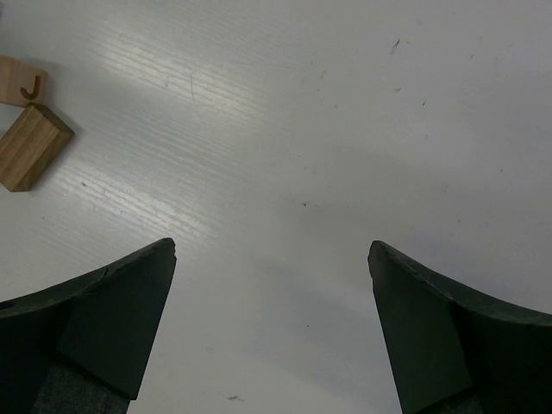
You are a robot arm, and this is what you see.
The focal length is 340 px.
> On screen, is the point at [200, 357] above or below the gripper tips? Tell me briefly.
The point at [200, 357] appears below the gripper tips in the picture.
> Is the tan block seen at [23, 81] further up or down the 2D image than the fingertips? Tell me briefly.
The tan block seen at [23, 81] is further up in the 2D image.
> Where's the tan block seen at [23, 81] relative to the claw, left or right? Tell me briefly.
Left, as far as I can tell.
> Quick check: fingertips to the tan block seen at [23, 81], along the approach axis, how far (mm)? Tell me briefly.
It's 126 mm.
